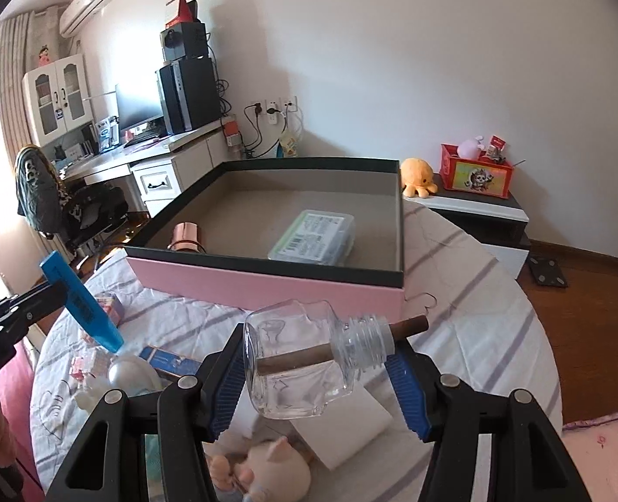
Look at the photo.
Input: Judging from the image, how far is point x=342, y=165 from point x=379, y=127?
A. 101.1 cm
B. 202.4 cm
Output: A
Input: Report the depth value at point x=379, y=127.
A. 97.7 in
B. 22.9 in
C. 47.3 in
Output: C
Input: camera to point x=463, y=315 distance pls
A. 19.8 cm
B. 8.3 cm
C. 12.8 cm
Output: A
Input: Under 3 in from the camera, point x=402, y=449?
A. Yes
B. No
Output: B
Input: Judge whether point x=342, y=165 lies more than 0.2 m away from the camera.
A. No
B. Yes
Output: B
